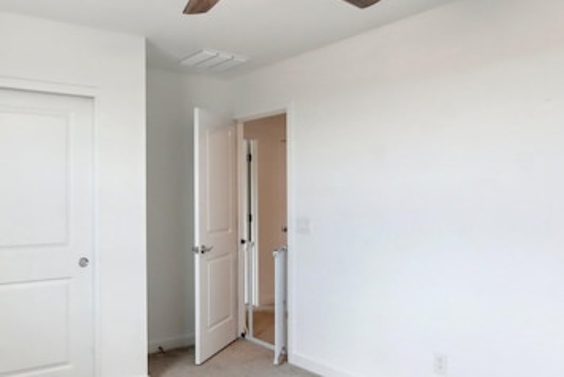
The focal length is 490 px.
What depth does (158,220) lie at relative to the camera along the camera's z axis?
4.26 metres

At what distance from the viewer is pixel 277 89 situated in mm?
4074

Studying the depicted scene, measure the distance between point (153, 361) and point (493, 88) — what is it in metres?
3.12

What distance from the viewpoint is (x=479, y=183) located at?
276 cm

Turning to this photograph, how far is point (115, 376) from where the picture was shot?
3.18 meters

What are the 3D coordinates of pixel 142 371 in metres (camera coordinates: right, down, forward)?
(-0.97, 1.26, 3.29)

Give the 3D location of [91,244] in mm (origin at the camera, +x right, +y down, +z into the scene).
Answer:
(-1272, 372, 3199)

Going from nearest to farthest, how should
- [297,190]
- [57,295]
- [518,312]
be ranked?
[518,312], [57,295], [297,190]

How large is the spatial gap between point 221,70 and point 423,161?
2031mm

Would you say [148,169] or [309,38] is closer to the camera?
[309,38]

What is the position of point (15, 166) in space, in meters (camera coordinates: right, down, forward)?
(-1.64, -0.13, 2.94)

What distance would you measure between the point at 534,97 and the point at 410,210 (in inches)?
36.4

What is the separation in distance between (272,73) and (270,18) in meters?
1.10

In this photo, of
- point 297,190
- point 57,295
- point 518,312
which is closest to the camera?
point 518,312

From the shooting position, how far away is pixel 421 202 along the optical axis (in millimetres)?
3037

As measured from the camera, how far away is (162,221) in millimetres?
4284

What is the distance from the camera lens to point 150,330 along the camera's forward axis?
416 centimetres

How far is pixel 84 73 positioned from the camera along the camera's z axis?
3137 millimetres

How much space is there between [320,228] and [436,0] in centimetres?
168

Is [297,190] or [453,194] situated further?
[297,190]

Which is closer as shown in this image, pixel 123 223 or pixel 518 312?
pixel 518 312

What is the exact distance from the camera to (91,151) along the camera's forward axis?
3203 millimetres

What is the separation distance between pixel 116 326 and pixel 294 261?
4.65ft
